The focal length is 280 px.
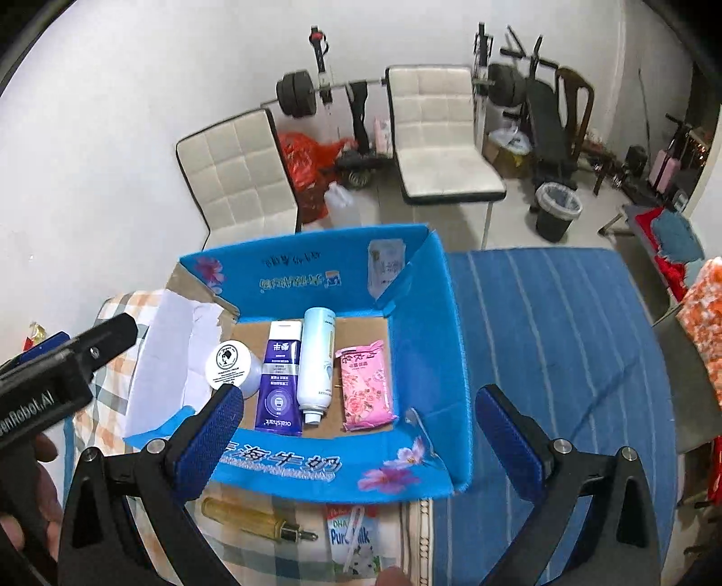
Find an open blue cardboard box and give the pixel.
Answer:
[289,469]

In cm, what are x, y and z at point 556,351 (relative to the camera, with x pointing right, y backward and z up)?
(26.3, -30.2, -6.5)

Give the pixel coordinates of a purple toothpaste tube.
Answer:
[280, 383]

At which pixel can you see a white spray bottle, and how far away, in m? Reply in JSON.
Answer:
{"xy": [317, 361], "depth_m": 0.305}

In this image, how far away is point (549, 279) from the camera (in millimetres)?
368

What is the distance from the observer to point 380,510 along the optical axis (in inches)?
9.45

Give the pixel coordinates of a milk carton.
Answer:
[352, 543]

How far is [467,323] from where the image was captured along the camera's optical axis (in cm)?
35.9

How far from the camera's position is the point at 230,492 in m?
0.258

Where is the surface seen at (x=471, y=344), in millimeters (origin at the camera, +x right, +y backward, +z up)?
(145, -342, -54)

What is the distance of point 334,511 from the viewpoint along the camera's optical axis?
24.5 cm

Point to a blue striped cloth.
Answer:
[564,343]

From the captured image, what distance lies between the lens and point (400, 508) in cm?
23.8

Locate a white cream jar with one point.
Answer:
(230, 364)

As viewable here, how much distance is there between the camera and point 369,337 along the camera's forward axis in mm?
359

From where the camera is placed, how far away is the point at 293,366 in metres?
0.315
